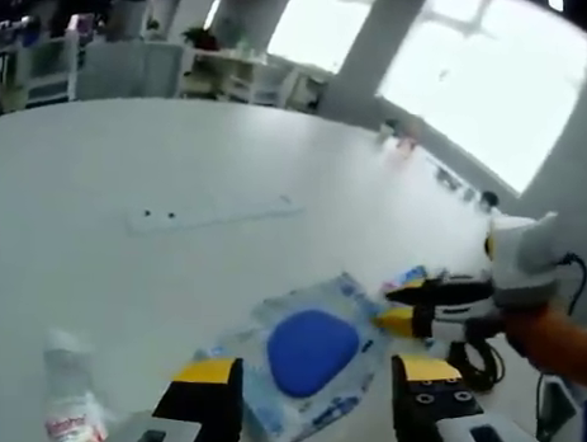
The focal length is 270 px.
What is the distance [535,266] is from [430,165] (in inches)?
53.34

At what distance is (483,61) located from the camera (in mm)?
1606

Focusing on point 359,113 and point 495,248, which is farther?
point 359,113

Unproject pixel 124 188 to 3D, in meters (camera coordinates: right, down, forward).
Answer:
(-0.249, -0.053, 0.340)

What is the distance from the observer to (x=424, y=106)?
2162mm

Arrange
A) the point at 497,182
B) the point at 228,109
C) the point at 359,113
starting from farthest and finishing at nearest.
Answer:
the point at 359,113 > the point at 497,182 > the point at 228,109

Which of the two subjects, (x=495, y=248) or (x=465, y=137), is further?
(x=465, y=137)

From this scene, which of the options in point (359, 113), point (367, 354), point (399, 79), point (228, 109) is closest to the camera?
point (367, 354)

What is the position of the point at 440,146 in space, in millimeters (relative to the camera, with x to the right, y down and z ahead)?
(1303, -695, 2101)

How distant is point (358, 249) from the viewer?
0.42 metres

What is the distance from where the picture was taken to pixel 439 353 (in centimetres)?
29.4

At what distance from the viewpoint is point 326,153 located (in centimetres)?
75.2

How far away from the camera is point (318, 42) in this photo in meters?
3.01

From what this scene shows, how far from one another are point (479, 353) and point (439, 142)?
88.70 inches

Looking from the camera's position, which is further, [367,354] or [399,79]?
[399,79]

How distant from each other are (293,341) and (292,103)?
2939 mm

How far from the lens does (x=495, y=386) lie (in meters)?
0.27

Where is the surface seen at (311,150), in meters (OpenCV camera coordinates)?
(0.047, -0.192, 0.718)

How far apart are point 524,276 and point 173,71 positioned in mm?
1226

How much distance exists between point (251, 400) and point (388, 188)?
2.163 feet

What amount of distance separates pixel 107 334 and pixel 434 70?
280.1 cm

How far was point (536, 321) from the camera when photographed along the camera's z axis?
13.8 cm

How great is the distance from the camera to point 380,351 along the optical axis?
0.26 metres
